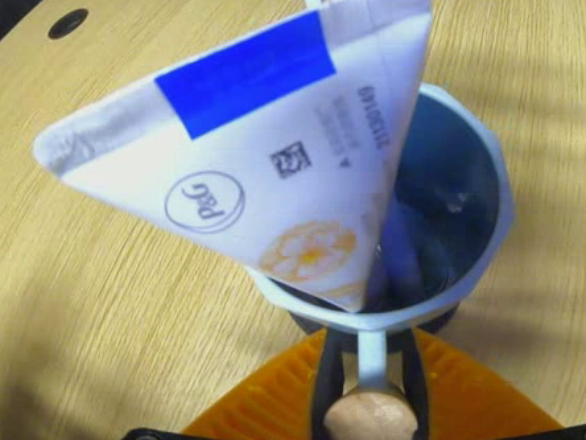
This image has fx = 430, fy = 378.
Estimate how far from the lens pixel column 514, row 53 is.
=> 22.6 centimeters or so.
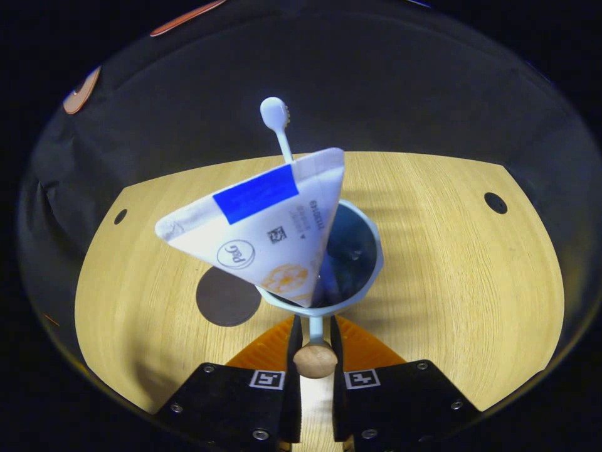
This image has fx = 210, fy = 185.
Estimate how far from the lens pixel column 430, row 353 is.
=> 13.8 centimeters or so.
